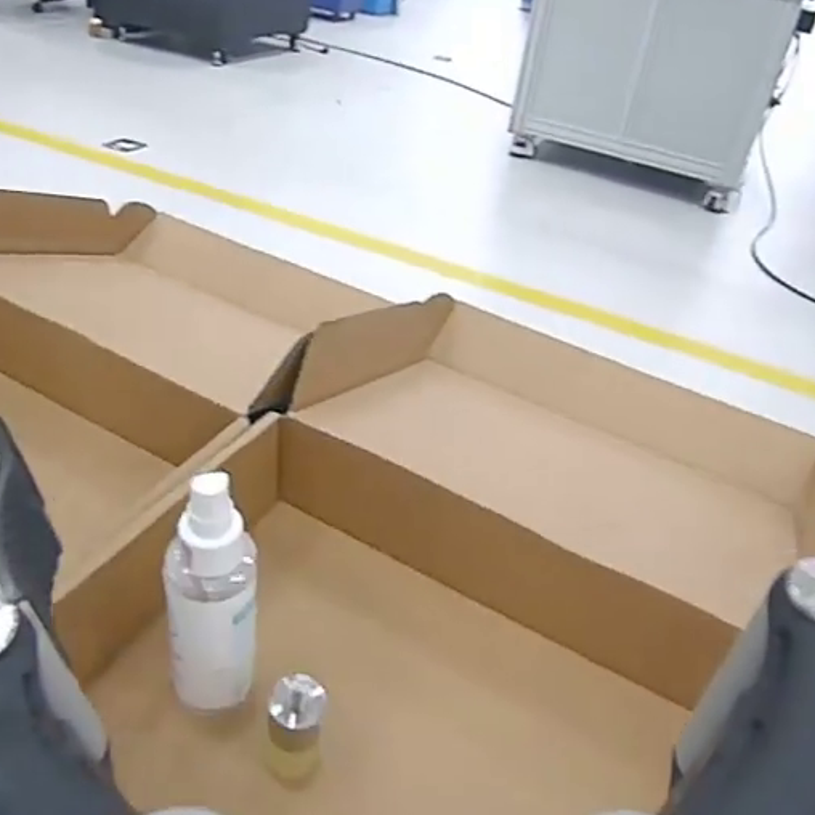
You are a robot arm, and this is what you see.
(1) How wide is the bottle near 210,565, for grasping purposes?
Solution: Approximately 3.8 centimetres.
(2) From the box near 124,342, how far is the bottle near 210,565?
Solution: Approximately 23.6 centimetres.
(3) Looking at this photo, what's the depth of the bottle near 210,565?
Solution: Approximately 32.3 centimetres.
